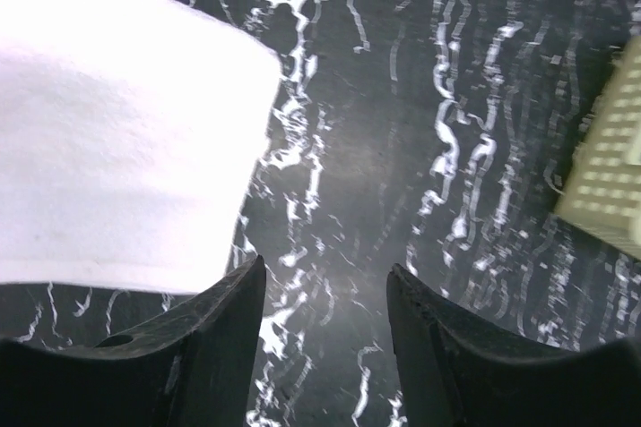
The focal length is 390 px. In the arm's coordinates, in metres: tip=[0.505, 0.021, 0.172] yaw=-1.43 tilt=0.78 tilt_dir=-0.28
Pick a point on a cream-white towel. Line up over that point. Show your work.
Cream-white towel: at (116, 89)
Spot straight below the gripper: (252, 211)
Gap right in the picture ≈ -0.080 m
Gap up in the picture ≈ 0.078 m
Picture right, in the arm's axes = (cos(yaw), sin(yaw)) = (cos(-1.43), sin(-1.43)) = (0.140, -0.990)
Picture up, in the arm's axes = (-sin(yaw), cos(yaw)) = (0.990, 0.140)
Move = gap right × picture right + gap up × picture up = -0.080 × (0.140, -0.990) + 0.078 × (0.990, 0.140) = (0.066, 0.090) m
Target = tip + move = (0.505, 0.021) + (0.066, 0.090) = (0.571, 0.111) m
Distance to move = √(0.066² + 0.090²) = 0.112 m
Lined up before moving (within 0.02 m)? 0.112 ≥ 0.02, so no
